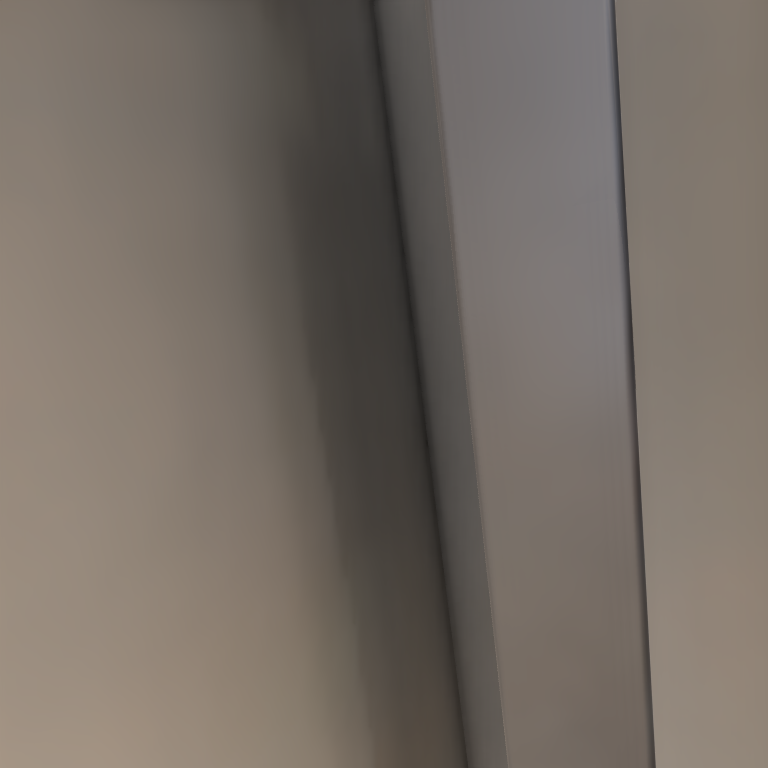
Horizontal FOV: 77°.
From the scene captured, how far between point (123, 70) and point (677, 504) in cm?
27.1

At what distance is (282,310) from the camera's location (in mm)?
253

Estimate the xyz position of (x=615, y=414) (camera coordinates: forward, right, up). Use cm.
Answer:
(8.4, 4.1, -0.5)

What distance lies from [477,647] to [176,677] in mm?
378

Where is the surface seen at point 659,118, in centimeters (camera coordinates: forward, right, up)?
(17.5, 10.1, 9.7)

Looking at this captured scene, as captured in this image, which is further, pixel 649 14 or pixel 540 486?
pixel 649 14

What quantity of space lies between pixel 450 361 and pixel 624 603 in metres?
0.347

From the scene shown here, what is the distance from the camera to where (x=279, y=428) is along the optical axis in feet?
0.801

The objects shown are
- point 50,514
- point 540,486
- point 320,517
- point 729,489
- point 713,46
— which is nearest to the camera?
point 540,486

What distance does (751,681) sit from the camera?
7.88 inches

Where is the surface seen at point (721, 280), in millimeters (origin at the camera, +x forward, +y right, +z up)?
(177, 125, 38)

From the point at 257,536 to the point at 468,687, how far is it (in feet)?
1.274

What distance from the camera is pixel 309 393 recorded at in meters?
0.272

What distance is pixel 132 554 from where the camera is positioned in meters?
0.164

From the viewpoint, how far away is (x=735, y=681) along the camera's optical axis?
0.665 feet

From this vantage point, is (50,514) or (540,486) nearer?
(540,486)

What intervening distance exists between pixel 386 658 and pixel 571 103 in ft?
1.183

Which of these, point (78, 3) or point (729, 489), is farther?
point (729, 489)

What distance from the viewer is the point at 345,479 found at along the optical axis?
0.997 feet

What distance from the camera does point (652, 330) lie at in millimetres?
189

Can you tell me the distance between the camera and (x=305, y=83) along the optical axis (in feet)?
0.947

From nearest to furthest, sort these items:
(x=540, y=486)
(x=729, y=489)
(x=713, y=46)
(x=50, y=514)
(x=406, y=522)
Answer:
(x=540, y=486) < (x=50, y=514) < (x=713, y=46) < (x=729, y=489) < (x=406, y=522)

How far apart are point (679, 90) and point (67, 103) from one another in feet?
0.684
